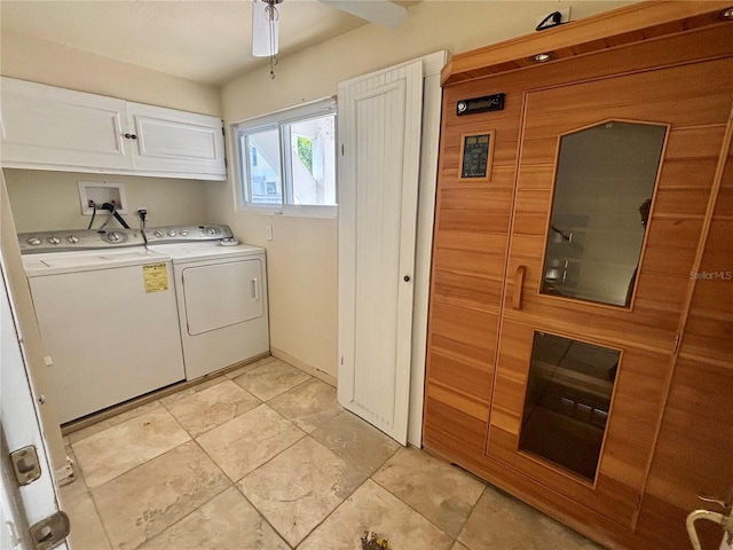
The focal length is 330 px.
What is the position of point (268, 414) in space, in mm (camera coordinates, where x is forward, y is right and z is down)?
(2225, -669, 950)

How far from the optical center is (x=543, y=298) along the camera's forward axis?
1.38m

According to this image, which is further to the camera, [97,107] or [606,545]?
[97,107]

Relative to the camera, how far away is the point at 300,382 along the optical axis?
2627mm

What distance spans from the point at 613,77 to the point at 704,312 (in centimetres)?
85

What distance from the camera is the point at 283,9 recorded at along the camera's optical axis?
1.69 m

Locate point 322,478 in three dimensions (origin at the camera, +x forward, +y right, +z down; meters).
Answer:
(1.72, -0.23, 1.07)

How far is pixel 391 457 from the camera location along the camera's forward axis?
6.11 feet

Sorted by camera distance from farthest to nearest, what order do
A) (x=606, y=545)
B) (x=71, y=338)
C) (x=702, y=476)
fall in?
(x=71, y=338)
(x=606, y=545)
(x=702, y=476)

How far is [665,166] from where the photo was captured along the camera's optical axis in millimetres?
1086

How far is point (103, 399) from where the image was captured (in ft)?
6.97

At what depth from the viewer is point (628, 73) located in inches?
43.4

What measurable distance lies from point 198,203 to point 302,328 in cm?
167

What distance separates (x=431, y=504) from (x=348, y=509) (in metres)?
0.40

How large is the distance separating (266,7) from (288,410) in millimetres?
2244

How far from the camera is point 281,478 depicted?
1714 mm

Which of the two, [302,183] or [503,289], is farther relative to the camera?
[302,183]

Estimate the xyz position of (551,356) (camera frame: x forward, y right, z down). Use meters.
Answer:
(1.43, 0.81, 0.36)

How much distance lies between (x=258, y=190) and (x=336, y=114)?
3.53ft

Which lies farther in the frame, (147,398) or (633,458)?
(147,398)

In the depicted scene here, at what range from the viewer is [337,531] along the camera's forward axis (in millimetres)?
1443

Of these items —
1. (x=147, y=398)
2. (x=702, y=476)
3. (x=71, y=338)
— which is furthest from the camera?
(x=147, y=398)

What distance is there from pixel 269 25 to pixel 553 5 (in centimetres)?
116
